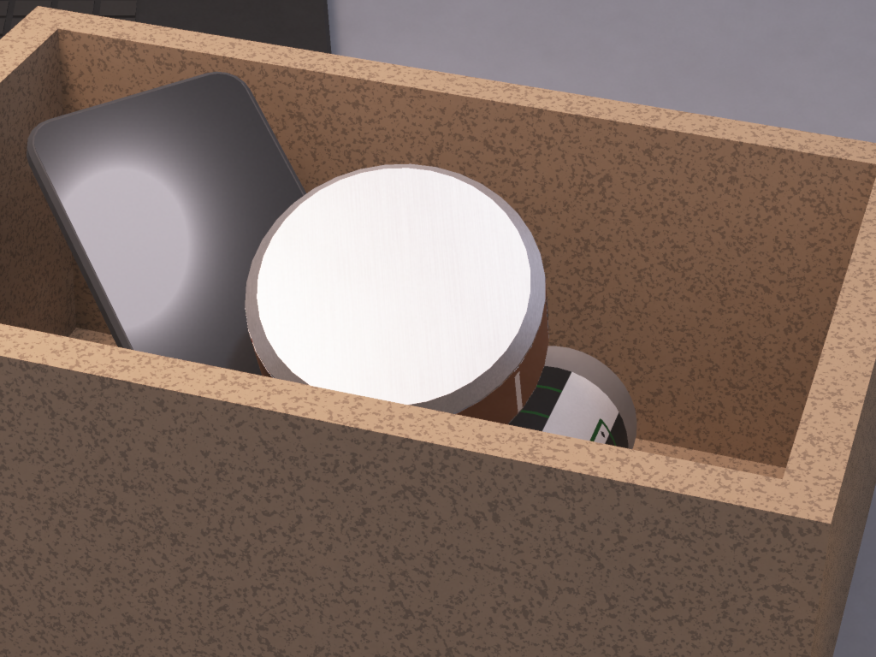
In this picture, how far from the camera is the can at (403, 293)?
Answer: 64.5 cm.
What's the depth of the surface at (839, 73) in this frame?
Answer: 103.1 cm.
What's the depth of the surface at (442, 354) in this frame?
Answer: 63.5 cm.
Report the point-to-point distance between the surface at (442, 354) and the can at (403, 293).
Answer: 2.3 cm.
